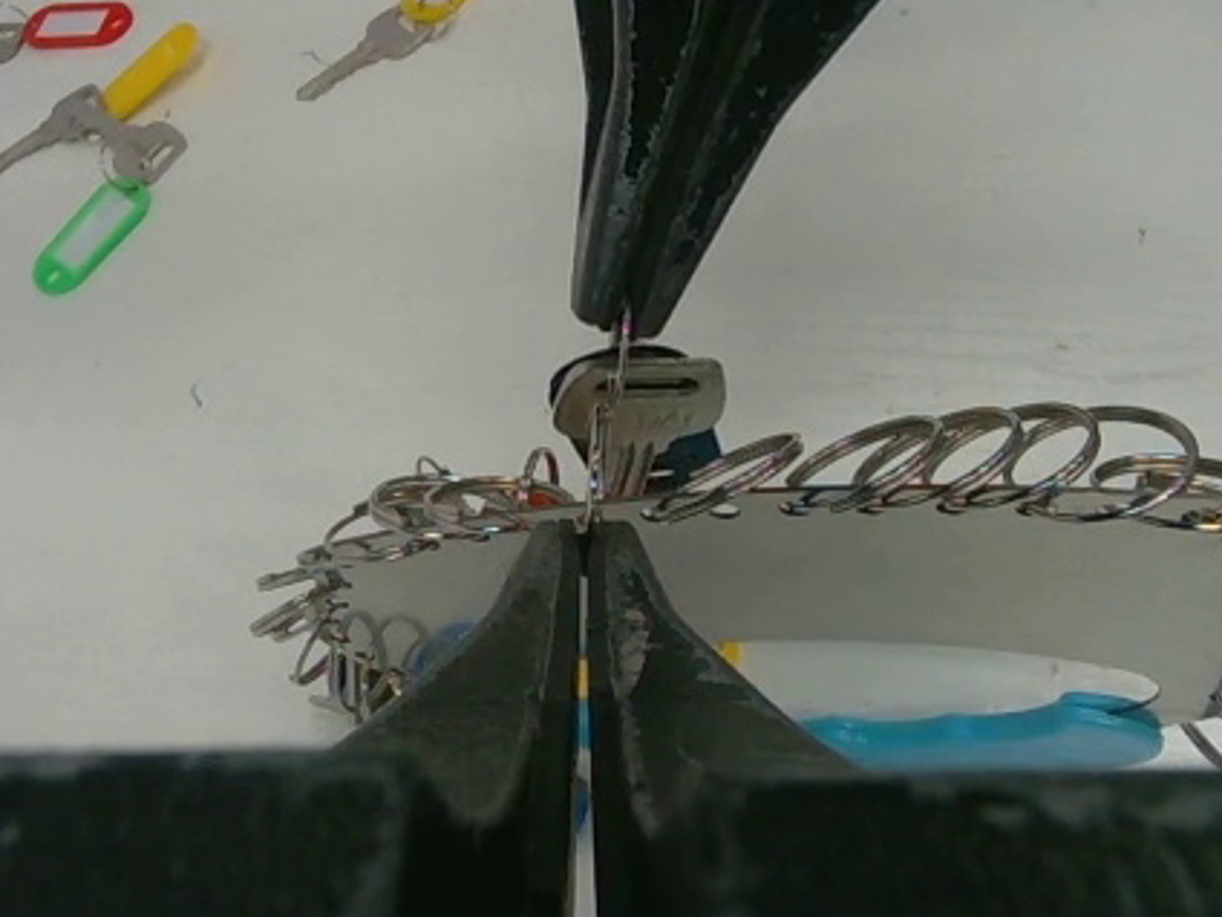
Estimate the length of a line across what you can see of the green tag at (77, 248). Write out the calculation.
Actual size ≈ 4.7 cm
Edge pixels: (40, 288), (138, 186)
Size in pixels = sqrt((138 - 40)^2 + (288 - 186)^2) = 141 px
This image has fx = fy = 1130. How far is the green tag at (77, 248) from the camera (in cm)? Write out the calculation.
Depth = focal length * actual size / size in pixels = 1130 * 4.7 / 141 = 37.7 cm
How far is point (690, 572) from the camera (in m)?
0.161
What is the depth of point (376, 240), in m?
0.346
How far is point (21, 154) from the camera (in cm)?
40.5
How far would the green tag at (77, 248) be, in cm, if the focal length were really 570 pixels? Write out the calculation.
Depth = focal length * actual size / size in pixels = 570 * 4.7 / 141 = 19.0 cm
